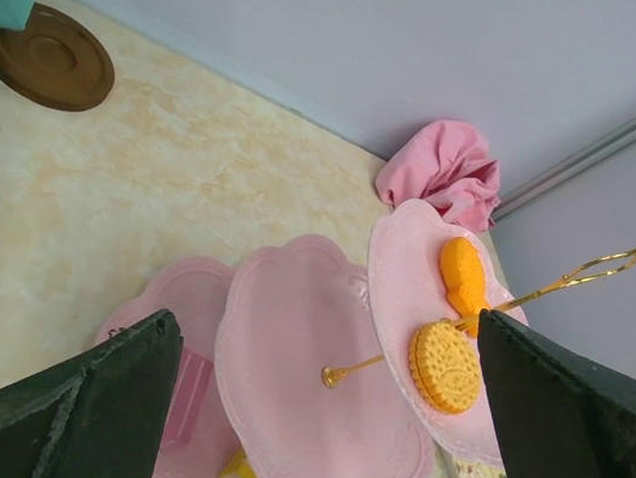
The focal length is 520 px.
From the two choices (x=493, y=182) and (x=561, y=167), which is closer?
(x=493, y=182)

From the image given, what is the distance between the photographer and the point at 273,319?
0.340 metres

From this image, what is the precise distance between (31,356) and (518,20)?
2.144 feet

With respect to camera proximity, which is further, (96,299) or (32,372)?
(96,299)

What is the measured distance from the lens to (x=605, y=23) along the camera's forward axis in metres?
0.680

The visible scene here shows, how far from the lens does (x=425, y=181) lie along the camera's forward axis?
2.426 ft

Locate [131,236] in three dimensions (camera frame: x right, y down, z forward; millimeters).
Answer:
(-154, -2, 430)

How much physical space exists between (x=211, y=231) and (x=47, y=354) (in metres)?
0.190

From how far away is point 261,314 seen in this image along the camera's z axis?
332 mm

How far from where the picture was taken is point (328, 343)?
36.9 cm

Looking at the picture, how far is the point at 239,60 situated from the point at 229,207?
0.223m

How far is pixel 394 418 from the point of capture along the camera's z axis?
378mm

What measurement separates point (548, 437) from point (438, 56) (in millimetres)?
665

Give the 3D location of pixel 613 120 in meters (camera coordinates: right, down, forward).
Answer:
(0.493, -0.198, 0.849)

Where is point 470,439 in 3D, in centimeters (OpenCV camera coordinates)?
(7.8, 10.1, 25.6)

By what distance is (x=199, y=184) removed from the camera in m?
0.511

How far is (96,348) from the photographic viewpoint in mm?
112

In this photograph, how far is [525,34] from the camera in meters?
0.678

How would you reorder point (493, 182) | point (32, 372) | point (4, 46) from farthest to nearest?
point (493, 182)
point (4, 46)
point (32, 372)

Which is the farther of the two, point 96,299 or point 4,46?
point 4,46

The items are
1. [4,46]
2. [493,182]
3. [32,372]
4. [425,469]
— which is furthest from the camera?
[493,182]

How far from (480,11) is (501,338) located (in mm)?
616

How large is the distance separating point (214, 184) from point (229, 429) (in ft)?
0.795
